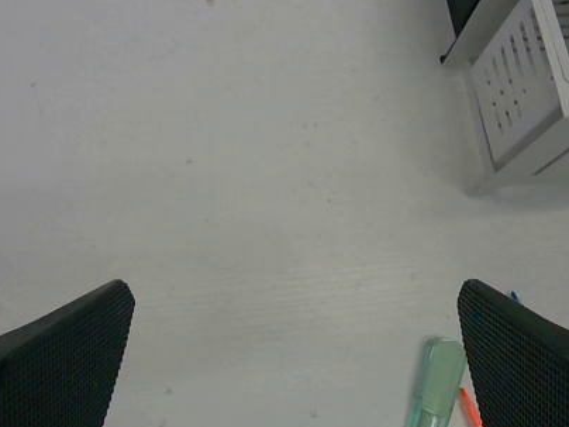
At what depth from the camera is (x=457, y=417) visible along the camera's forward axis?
1.150ft

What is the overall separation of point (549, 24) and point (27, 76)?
1.129 ft

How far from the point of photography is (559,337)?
98mm

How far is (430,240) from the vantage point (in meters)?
0.384

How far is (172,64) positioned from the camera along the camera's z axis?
41.1 cm

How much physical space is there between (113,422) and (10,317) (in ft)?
0.306

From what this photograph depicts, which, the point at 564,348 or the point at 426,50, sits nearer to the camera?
the point at 564,348

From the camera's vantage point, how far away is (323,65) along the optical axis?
41.8 centimetres

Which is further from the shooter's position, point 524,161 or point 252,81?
point 252,81

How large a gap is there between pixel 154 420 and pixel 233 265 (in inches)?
4.27

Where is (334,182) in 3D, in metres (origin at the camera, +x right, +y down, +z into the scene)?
(0.036, -0.022, 0.392)

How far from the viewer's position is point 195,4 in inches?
16.79

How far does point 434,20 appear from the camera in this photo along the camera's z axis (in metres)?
0.436

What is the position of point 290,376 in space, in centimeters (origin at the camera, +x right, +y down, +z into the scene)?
(0.4, 10.6, 35.3)

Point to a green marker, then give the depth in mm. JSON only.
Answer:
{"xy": [430, 405], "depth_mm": 341}

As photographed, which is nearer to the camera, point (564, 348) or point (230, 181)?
point (564, 348)

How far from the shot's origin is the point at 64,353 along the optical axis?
11.4 centimetres

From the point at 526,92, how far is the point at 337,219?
0.481ft
